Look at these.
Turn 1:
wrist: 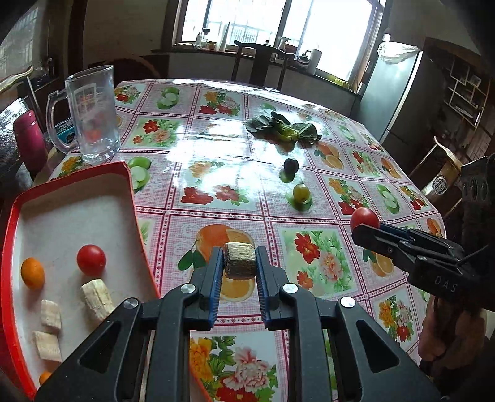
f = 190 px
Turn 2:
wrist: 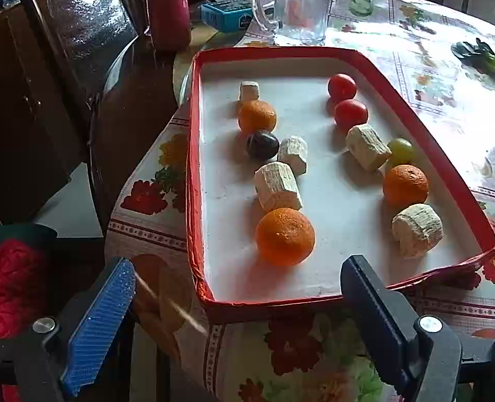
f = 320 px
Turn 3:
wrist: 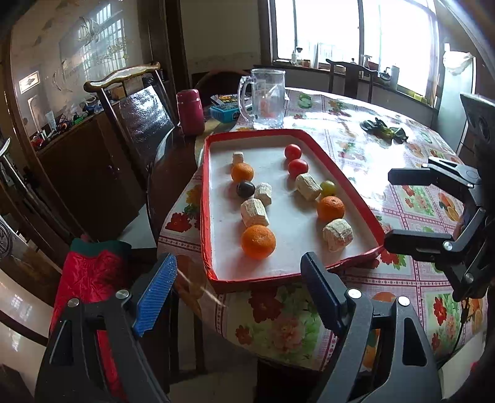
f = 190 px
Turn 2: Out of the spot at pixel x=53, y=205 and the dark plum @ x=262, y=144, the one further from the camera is the spot at pixel x=53, y=205.
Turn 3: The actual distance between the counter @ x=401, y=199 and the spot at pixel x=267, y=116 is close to 34.3 cm.
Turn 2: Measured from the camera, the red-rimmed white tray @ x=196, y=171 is 22.2 cm away.
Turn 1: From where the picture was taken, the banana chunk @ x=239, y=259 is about 11.0 cm away.
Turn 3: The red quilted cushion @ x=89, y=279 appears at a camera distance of 36.1 cm.
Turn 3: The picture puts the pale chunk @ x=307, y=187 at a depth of 24.9 cm.
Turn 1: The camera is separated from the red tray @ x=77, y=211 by 18.1 cm.
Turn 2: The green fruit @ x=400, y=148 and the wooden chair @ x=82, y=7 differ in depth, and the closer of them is the green fruit.
